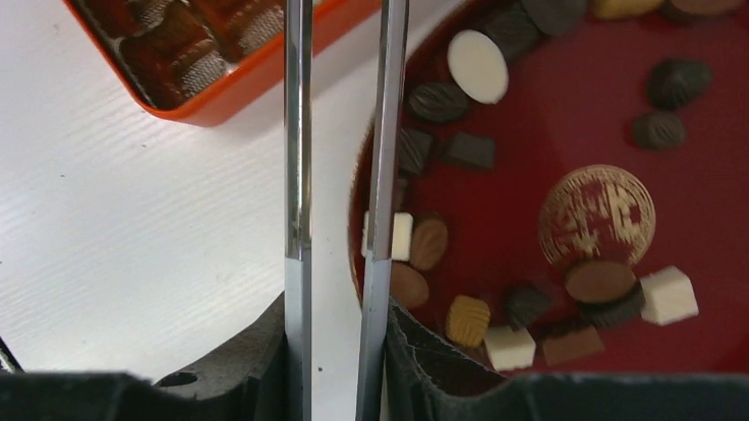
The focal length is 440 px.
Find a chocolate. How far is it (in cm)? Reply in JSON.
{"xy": [680, 76], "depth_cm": 23.5}
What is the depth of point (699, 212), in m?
0.263
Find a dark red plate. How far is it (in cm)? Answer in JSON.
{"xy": [569, 107], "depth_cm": 25.4}
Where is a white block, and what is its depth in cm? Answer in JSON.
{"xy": [671, 307], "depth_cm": 25.9}
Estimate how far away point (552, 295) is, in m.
0.276
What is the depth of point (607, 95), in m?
0.252
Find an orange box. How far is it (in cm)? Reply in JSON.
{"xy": [227, 96], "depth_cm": 22.5}
